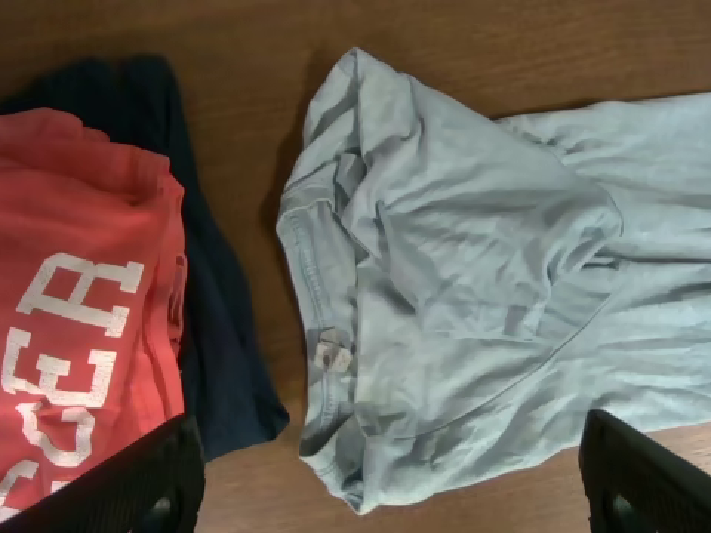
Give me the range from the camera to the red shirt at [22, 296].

9.4 inches

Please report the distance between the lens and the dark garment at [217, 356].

11.6 inches

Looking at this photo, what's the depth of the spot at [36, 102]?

13.4 inches

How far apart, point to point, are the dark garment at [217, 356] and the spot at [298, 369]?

2.5 inches

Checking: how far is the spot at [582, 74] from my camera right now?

13.4 inches

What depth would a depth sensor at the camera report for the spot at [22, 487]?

9.7 inches

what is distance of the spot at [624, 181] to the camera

12.7 inches

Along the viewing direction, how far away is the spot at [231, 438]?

11.6 inches

